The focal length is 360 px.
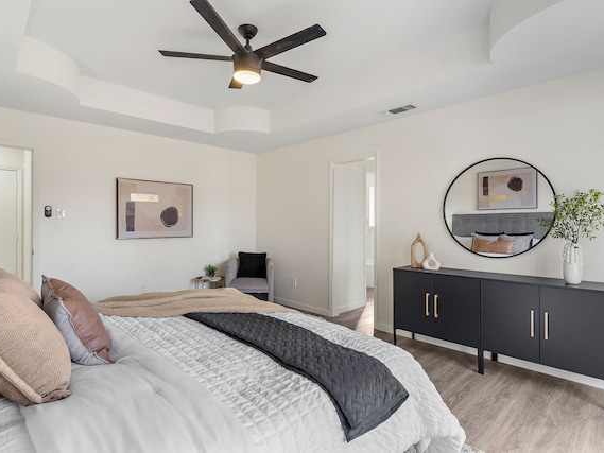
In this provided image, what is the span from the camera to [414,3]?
96.5 inches

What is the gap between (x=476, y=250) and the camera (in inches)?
136

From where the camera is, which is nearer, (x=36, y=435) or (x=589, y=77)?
(x=36, y=435)

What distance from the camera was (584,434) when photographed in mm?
2216

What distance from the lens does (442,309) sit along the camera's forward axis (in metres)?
3.28

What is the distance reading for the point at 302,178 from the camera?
16.7 ft

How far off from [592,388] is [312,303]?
3055 millimetres

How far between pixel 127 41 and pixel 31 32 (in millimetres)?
698

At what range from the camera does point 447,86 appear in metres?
3.14

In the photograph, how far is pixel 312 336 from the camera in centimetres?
180

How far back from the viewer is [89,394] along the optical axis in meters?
1.16

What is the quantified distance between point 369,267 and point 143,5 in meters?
5.77

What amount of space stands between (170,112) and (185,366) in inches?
138

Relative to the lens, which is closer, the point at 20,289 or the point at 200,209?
the point at 20,289

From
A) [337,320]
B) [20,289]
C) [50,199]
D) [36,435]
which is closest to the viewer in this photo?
[36,435]

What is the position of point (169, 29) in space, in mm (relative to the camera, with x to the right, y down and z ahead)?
(-1001, -1486, 2679)

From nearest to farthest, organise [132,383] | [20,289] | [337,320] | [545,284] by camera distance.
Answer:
[132,383]
[20,289]
[545,284]
[337,320]

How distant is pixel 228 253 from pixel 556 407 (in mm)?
4227

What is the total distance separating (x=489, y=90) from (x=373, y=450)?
10.2 ft

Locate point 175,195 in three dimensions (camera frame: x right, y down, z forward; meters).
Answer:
(-1.73, -0.42, 4.85)

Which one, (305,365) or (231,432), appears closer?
(231,432)

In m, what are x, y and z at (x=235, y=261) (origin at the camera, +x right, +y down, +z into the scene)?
(-0.96, 0.50, 5.13)

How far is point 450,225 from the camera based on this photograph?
3.63 metres
